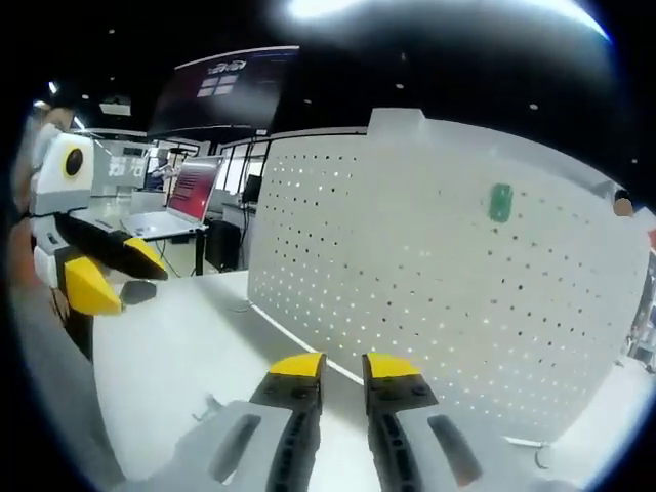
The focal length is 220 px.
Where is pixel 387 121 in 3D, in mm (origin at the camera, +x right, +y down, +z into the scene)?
(665, -1853, 2634)

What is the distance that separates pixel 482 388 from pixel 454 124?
119.16 inches

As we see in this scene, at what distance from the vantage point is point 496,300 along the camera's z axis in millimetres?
199

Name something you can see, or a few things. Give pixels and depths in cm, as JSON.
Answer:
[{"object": "open laptop", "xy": [179, 205], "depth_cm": 64.5}, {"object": "hook", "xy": [500, 202], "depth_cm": 19.2}]

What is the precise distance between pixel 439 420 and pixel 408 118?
319.8 cm

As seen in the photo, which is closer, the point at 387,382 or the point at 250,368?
the point at 387,382

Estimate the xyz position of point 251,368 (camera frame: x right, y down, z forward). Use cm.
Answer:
(-13.9, 18.1, 28.1)

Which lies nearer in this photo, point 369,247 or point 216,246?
point 369,247

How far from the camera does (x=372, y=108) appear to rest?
8.807 ft

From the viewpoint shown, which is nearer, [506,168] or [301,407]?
[301,407]

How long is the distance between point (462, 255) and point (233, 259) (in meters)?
2.637

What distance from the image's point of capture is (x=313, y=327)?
0.355 metres

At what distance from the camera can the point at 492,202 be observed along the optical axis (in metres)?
0.198

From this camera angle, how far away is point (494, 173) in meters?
0.193

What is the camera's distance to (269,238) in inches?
16.13

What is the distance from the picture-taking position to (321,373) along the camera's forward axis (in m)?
0.088

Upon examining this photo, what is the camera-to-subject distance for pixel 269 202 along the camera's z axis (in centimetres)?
40.6

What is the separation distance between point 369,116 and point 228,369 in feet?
11.635
